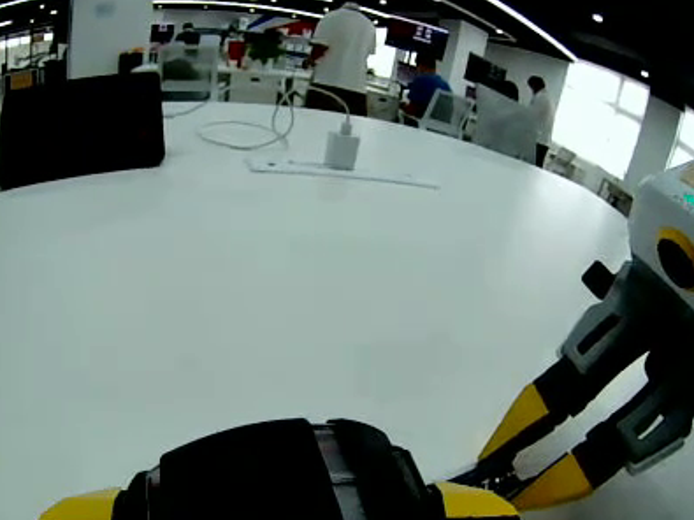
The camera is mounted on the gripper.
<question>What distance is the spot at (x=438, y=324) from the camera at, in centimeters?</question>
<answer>Approx. 27.0 centimeters.</answer>
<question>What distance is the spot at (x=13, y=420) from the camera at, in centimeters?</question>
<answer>Approx. 11.5 centimeters.</answer>
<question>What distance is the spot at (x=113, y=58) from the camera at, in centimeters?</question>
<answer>Approx. 388.8 centimeters.</answer>
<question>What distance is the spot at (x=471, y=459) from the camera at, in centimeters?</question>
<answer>Approx. 17.2 centimeters.</answer>
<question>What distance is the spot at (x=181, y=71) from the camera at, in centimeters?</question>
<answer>Approx. 250.3 centimeters.</answer>
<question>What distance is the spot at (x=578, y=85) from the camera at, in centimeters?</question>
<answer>Approx. 486.8 centimeters.</answer>
